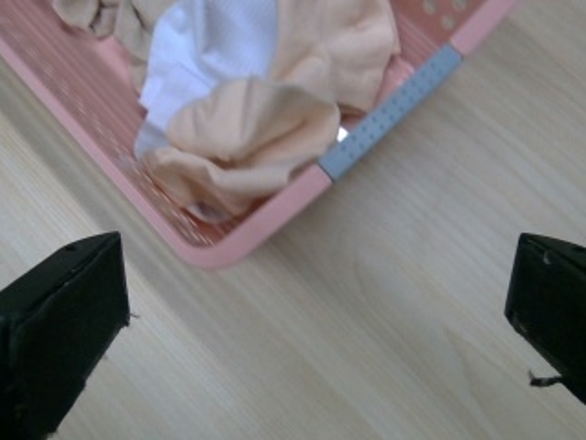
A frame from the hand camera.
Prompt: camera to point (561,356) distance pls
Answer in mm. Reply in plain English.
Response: The range from the camera to point (561,356) is 77 mm.

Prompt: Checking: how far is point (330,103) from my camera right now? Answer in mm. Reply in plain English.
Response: Seen from the camera, point (330,103) lies at a depth of 193 mm.

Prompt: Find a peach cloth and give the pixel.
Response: (260,129)

